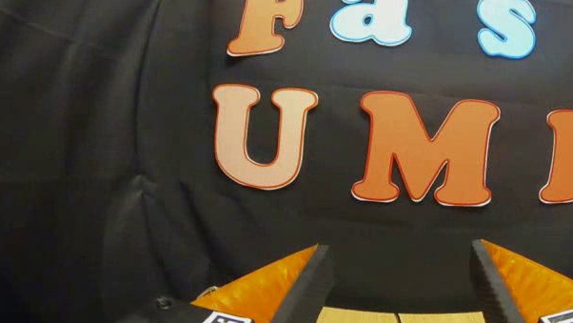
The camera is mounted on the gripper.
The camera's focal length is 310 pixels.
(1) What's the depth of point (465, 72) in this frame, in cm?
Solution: It's 58.9 cm away.
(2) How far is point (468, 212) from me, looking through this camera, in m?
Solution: The camera is 0.607 m from point (468, 212).
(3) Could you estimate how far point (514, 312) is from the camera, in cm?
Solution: That's 7.0 cm.
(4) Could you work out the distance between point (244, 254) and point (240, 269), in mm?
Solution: Around 63 mm, point to point.
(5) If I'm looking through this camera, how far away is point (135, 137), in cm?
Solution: I'd estimate 84.4 cm.
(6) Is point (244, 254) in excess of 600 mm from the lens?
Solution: yes
